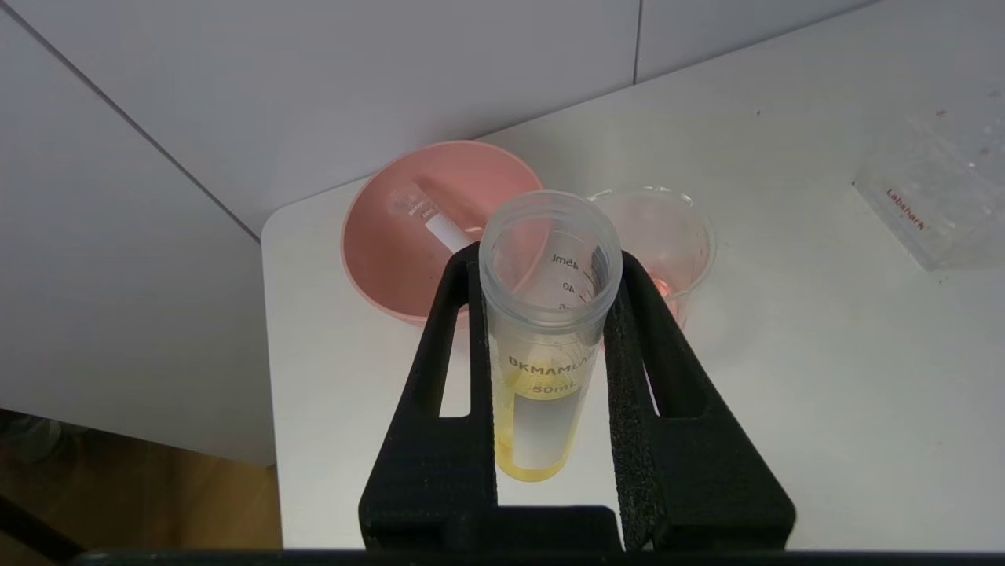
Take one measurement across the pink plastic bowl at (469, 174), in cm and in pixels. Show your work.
Real size ≈ 14.5 cm
Edges: (360, 293), (489, 145)
Apparent size = sqrt((489 - 360)^2 + (293 - 145)^2) = 196 px
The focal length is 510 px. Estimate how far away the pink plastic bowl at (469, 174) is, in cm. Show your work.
Depth = focal length * real size / apparent size = 510 * 14.5 / 196 = 37.7 cm
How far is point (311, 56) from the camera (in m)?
0.36
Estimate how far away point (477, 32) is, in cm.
39.2
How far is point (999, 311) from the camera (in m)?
0.34
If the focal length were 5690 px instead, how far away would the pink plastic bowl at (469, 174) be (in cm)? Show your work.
Depth = focal length * real size / apparent size = 5690 * 14.5 / 196 = 420.9 cm
